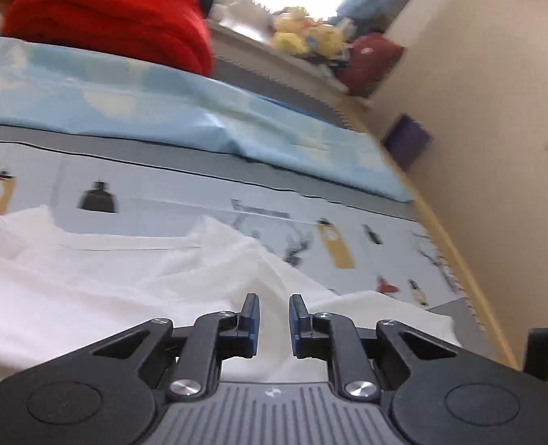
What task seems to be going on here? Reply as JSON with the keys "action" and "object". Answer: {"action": "handling, perhaps folding or straightening", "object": "white garment"}
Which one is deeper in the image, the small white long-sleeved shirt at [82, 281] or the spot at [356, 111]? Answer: The spot at [356, 111].
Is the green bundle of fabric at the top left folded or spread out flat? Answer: The bundle at the top left is red, not green, and it looks bunched or folded rather than spread flat.
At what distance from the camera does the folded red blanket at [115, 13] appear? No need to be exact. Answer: 18 inches.
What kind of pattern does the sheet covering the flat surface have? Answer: It has small scattered pictures, including dark bell-like shapes and antlered figures.
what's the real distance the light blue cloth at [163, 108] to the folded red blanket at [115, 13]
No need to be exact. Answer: 10 inches.
